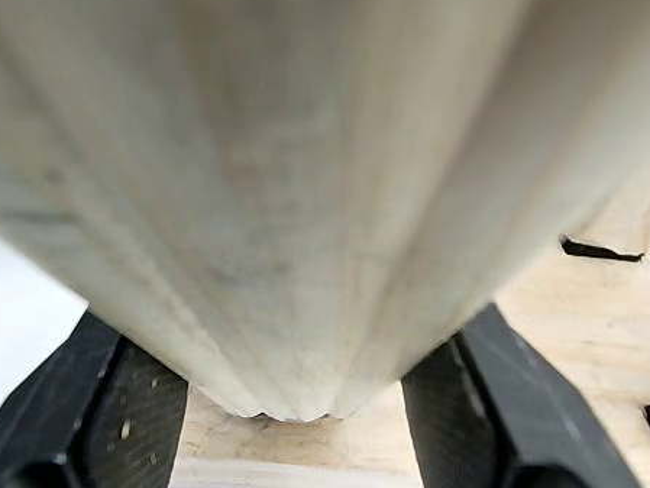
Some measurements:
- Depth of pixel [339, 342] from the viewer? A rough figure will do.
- 0.07 m
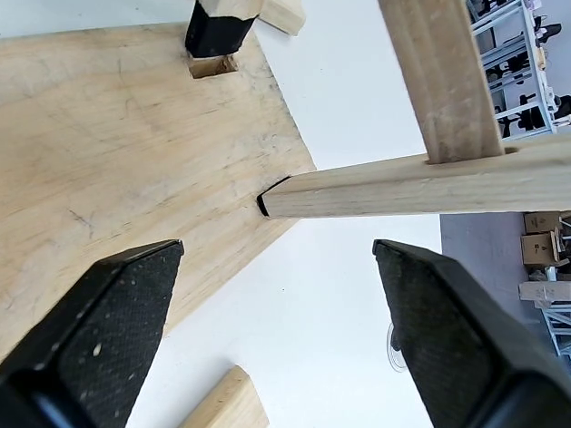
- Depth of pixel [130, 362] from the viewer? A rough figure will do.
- 0.07 m
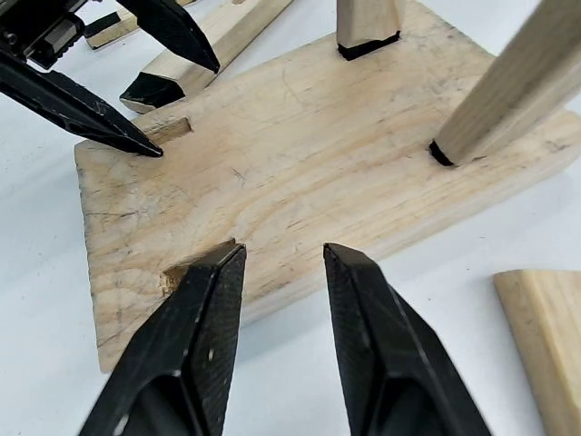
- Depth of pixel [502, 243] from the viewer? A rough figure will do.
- 0.13 m
